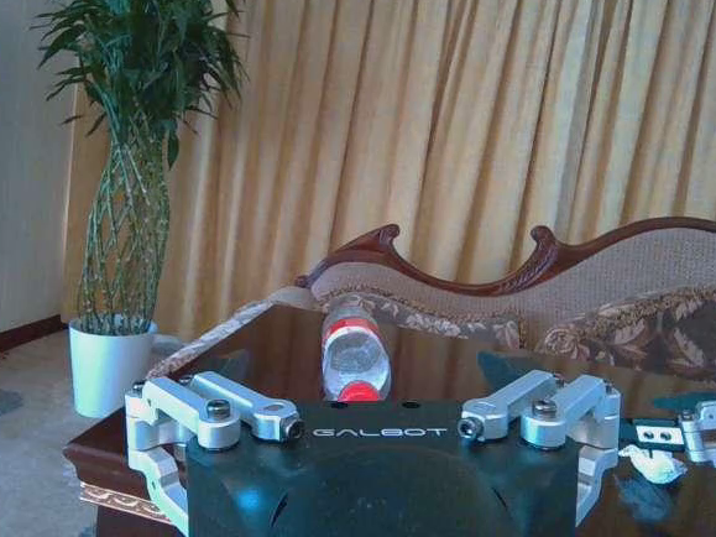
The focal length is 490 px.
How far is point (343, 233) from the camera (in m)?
2.46
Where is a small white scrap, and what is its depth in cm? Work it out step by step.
Pixel: (658, 467)
Endpoints: (648, 480), (655, 451)
Apparent size = √((655 - 648)² + (480 - 451)²) = 30 px
Real size ≈ 2.3 cm
Distance = focal length × real size / apparent size = 490 × 2.3 / 30 = 37.6 cm
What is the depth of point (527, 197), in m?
2.29
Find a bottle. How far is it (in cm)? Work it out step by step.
Pixel: (353, 349)
Endpoints: (322, 350), (387, 350)
Apparent size = 387 - 322 = 65 px
Real size ≈ 6.0 cm
Distance = focal length × real size / apparent size = 490 × 6.0 / 65 = 45.2 cm
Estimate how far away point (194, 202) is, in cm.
252.6
